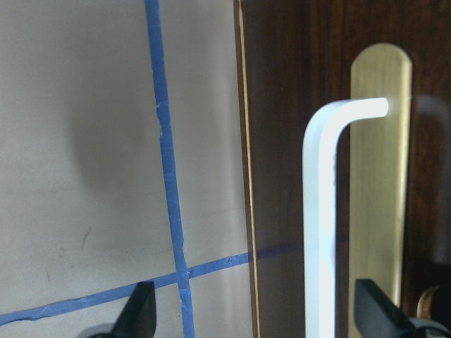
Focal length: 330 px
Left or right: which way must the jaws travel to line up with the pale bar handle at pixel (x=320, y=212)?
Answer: Right for the pale bar handle at pixel (x=320, y=212).
